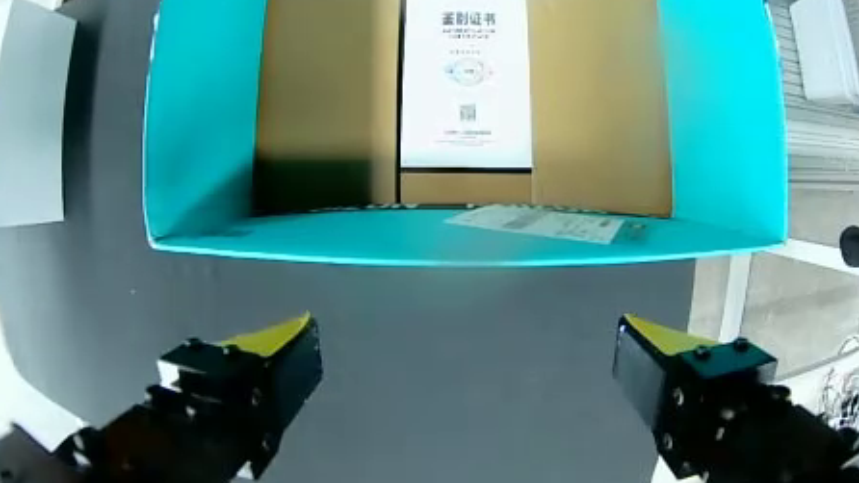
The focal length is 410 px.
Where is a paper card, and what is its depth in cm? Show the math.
Position in the image: (465, 99)
Opposite edges: (403, 79), (528, 79)
Size in pixels = 528 − 403 = 125 px
Physical size ≈ 11.0 cm
Distance = focal length × physical size / size in pixels = 410 × 11.0 / 125 = 36.1 cm
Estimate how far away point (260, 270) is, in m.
0.348
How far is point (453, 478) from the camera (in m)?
0.355
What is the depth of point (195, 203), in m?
0.243
